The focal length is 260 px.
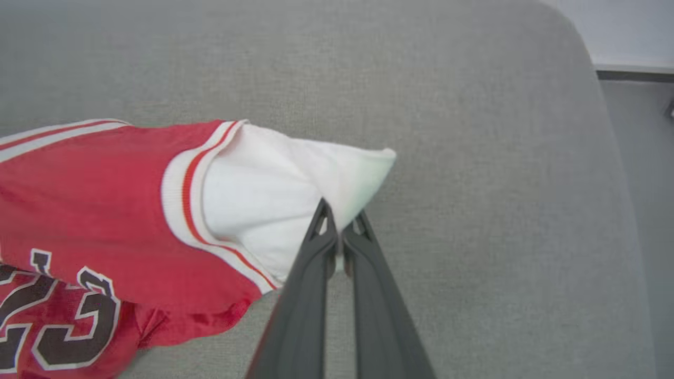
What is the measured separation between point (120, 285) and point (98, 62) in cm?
24.9

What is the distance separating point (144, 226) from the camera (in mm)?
138

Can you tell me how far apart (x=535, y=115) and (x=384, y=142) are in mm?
158

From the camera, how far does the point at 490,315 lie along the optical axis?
204 millimetres

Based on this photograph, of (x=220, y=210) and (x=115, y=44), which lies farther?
(x=115, y=44)

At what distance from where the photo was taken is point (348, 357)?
20.1 centimetres

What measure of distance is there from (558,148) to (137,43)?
445 millimetres

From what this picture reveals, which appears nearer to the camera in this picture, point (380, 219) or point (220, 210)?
point (220, 210)

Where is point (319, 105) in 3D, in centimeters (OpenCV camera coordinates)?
(-1.5, -7.7, 24.2)

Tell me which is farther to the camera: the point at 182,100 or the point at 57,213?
the point at 182,100

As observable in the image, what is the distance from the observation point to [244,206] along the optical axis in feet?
0.390

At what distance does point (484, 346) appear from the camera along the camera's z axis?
7.82 inches

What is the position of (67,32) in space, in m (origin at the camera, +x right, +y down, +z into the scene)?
(-0.312, -0.179, 0.278)

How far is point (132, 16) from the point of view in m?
0.283

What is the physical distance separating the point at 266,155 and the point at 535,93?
0.282 metres

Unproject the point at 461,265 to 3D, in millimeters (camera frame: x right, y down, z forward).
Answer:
(105, 66, 212)

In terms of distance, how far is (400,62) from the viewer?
258 mm

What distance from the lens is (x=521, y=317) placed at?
8.00 inches

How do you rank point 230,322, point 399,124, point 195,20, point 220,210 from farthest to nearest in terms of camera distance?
1. point 195,20
2. point 399,124
3. point 230,322
4. point 220,210

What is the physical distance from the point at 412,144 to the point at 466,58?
0.118m

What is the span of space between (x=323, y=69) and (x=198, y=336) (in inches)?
10.15

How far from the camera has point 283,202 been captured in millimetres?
116

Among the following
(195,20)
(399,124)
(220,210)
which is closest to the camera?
(220,210)
